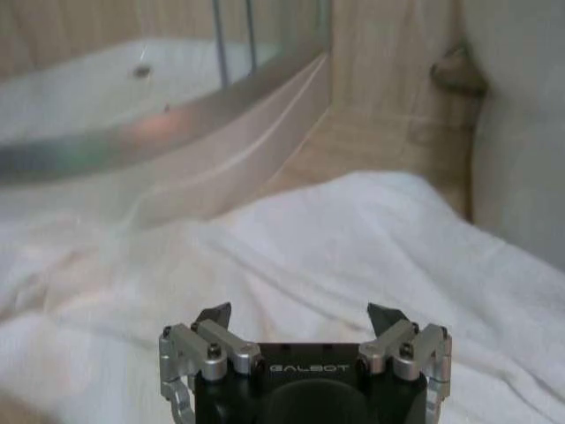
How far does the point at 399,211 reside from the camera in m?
0.558

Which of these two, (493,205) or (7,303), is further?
(7,303)

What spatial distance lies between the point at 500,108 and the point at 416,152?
15.25 inches

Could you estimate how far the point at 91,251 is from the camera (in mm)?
547

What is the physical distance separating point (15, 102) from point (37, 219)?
0.513 metres

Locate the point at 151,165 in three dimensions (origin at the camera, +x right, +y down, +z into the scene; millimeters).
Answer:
(-254, -73, 541)

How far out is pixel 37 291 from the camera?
514 millimetres

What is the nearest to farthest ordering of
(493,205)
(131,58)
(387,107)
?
(493,205), (387,107), (131,58)

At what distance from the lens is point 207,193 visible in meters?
0.602

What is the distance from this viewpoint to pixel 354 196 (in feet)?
2.011

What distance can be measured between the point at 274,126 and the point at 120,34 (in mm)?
887

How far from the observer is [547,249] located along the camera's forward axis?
34.0cm

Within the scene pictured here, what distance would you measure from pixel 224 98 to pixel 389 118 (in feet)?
1.778

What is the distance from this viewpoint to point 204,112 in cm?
56.7

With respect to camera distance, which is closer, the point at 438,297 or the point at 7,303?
the point at 438,297

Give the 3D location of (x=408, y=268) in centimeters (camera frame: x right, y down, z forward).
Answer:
(20.0, 6.2, 46.8)

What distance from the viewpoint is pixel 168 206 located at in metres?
0.569

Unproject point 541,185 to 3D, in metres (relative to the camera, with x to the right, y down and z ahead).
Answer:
(0.293, -0.027, 0.326)

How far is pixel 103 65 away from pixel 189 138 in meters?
0.774

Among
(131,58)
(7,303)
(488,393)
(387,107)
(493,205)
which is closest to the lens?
(488,393)

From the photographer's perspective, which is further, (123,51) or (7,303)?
(123,51)

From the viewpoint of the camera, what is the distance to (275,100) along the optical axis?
0.701 metres

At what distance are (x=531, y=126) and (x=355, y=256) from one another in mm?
275
